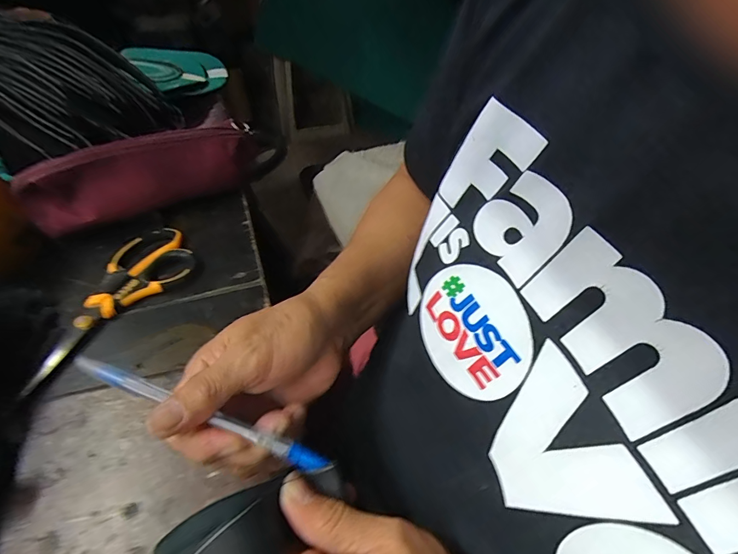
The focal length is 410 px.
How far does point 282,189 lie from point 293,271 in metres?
1.110

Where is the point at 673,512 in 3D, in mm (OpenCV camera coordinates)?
(101, 78, 135)

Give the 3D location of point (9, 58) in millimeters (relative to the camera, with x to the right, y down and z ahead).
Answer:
(-391, -237, 442)

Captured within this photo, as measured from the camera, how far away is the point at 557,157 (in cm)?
17.4

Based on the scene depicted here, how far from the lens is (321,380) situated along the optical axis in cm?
26.2

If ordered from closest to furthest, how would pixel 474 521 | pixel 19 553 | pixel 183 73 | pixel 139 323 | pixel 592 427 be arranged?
pixel 592 427 → pixel 474 521 → pixel 19 553 → pixel 139 323 → pixel 183 73

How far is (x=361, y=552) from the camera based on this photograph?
183 millimetres

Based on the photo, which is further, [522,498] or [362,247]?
[362,247]

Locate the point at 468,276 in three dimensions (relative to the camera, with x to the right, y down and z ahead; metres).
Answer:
(0.051, 0.000, 0.211)

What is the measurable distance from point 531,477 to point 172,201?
0.418m

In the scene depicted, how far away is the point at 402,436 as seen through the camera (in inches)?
10.50

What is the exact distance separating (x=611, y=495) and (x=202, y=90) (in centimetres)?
69.4

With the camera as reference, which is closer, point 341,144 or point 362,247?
point 362,247

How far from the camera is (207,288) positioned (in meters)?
0.391

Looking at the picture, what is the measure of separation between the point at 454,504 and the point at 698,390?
0.135 meters

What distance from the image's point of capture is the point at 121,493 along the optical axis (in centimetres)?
25.6

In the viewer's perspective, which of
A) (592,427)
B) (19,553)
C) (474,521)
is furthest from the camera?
(19,553)

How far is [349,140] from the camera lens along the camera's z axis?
2.042m

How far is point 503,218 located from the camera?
0.197 m

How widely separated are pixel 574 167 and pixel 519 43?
0.231ft

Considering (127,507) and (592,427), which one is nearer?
(592,427)

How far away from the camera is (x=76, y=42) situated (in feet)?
1.520

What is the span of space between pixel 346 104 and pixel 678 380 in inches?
79.83
